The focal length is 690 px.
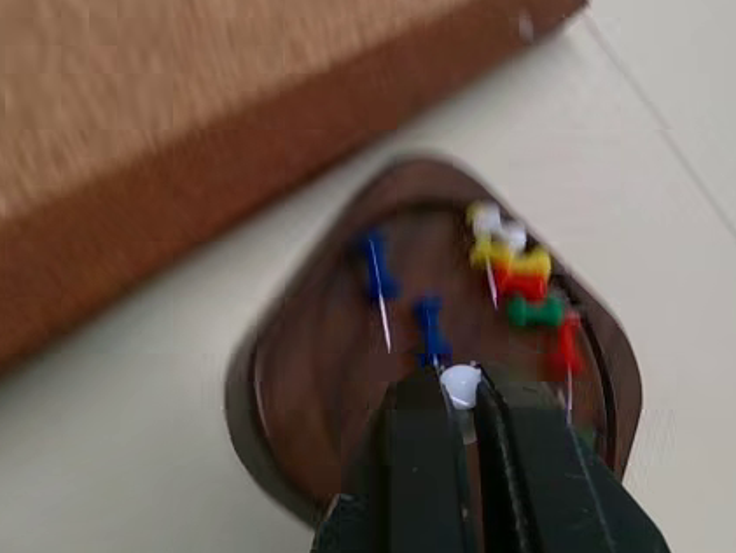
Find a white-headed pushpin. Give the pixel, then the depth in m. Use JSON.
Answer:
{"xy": [458, 380], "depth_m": 0.092}

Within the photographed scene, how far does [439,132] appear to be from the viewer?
18.5 cm

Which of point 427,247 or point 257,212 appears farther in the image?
point 427,247

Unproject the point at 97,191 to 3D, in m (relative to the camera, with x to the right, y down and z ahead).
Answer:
(-0.045, -0.014, 0.116)

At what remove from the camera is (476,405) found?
8.7cm

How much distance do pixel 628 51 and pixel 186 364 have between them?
21.3cm

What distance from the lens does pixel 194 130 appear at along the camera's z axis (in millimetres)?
131

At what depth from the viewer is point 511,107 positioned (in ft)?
0.674

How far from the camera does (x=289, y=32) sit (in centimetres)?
15.4

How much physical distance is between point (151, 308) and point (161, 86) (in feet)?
0.136

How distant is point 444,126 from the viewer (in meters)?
0.187

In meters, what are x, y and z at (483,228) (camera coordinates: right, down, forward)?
(0.028, -0.011, 0.165)

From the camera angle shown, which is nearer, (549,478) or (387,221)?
(549,478)

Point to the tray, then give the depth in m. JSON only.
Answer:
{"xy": [298, 431], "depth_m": 0.120}

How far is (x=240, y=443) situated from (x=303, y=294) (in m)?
0.031

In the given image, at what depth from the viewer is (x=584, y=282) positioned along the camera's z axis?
199mm

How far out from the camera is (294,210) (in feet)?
0.494

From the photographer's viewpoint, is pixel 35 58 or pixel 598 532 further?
pixel 35 58

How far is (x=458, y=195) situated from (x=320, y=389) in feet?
0.215
